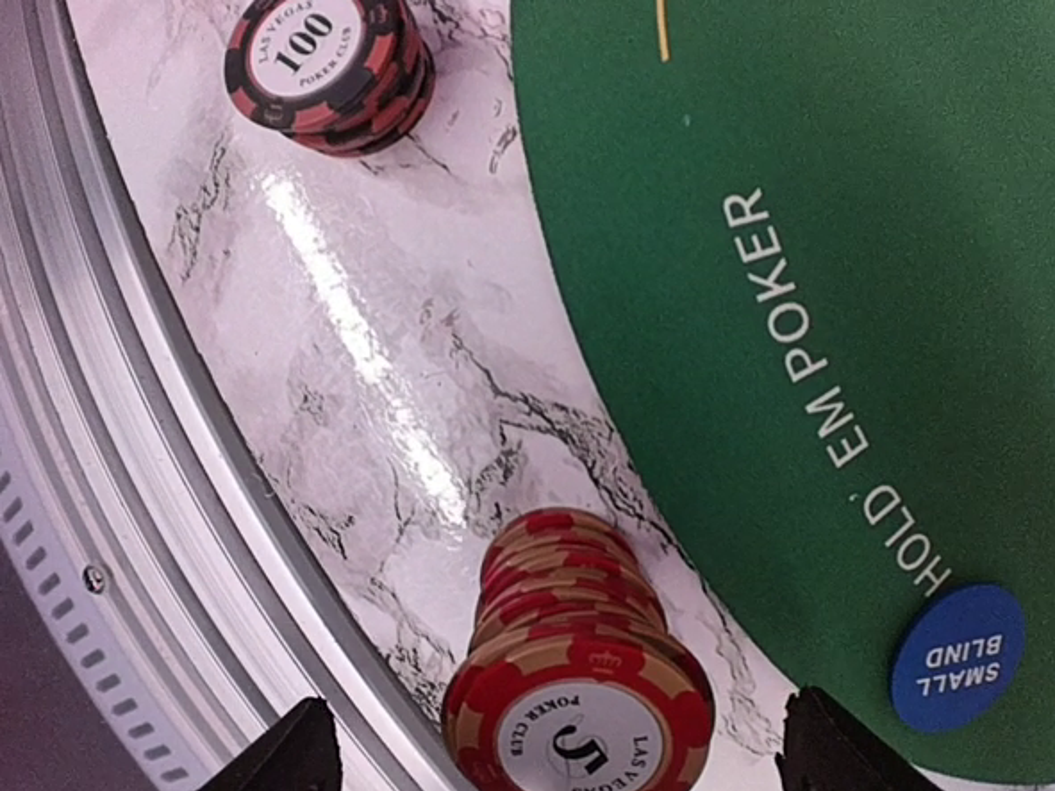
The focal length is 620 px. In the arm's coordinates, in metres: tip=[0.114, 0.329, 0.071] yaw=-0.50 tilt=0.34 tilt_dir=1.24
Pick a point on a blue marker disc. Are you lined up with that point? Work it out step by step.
Blue marker disc: pixel (957, 659)
Spot straight below the gripper: (563, 736)
Gap right in the image ≈ 0.112 m
Gap up in the image ≈ -0.023 m, after correcting for the viewing angle (in raw pixels, the point is above the landing spot)
Image right, in the arm's axes = (cos(yaw), sin(yaw)) = (cos(-0.50), sin(-0.50)) = (0.878, -0.479)
Image up, in the arm's axes = (-sin(yaw), cos(yaw)) = (0.479, 0.878)
Move = gap right * image right + gap up * image up = 0.112 * (0.878, -0.479) + (-0.023) * (0.479, 0.878) = (0.087, -0.074) m
New position = tip + move = (0.114, 0.329) + (0.087, -0.074) = (0.201, 0.255) m
Distance to move = sqrt(0.087^2 + (-0.074)^2) = 0.114 m
Lined up (within 0.02 m)? 0.114 >= 0.02, so no
